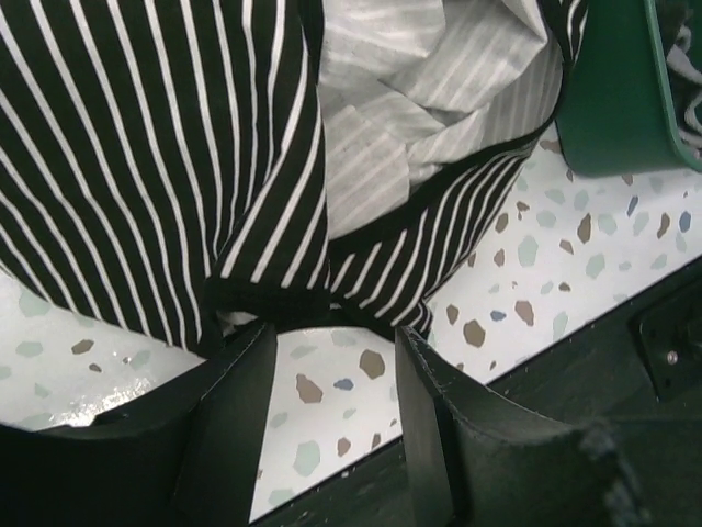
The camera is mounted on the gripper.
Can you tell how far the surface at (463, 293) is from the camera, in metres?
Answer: 0.273 m
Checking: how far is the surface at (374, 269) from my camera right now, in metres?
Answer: 0.208 m
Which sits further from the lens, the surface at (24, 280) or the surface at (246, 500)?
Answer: The surface at (24, 280)
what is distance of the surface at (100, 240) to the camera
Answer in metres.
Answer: 0.169 m
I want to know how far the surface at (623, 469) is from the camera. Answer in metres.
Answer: 0.032 m
